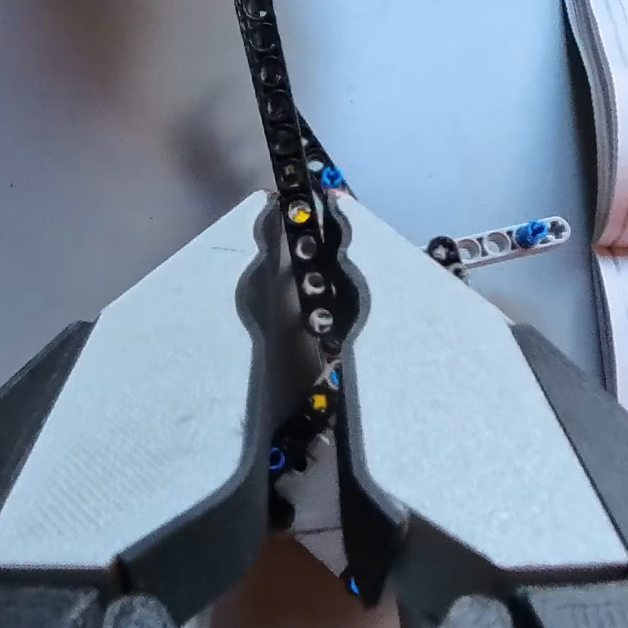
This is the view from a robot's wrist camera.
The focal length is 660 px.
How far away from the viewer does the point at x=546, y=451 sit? 78 mm
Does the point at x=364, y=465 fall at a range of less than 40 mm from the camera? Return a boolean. False
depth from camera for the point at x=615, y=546 69 mm
